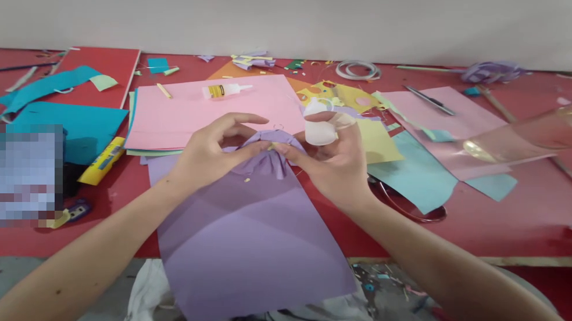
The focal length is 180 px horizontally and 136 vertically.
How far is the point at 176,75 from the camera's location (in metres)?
0.342

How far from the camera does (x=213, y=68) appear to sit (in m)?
0.379

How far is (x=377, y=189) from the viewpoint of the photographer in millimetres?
313

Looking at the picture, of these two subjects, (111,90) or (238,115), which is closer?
(238,115)

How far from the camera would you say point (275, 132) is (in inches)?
8.18

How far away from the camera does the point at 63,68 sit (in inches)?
9.94

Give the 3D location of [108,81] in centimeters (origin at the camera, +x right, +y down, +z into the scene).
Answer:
(-34.6, -20.9, 27.2)

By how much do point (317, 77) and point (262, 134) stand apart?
0.337 meters

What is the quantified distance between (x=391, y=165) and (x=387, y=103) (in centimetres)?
20.0

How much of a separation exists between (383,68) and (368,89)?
12.6 centimetres

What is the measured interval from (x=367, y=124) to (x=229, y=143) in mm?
243

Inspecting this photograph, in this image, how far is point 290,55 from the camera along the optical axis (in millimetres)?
444

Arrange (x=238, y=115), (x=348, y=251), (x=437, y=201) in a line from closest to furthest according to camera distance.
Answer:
(x=238, y=115) < (x=348, y=251) < (x=437, y=201)

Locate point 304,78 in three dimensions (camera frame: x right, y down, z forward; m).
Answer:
(0.042, -0.253, 0.432)

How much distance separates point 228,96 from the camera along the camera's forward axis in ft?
1.109

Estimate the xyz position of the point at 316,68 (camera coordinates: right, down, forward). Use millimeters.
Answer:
(73, -301, 465)

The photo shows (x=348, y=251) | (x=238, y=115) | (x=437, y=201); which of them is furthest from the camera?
(x=437, y=201)

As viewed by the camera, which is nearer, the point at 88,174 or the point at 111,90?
the point at 88,174

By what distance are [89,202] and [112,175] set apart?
55 millimetres

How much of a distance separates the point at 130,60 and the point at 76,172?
35.4cm

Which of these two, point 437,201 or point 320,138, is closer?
point 320,138

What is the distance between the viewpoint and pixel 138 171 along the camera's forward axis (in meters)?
0.230

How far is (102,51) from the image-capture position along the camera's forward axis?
0.991 ft
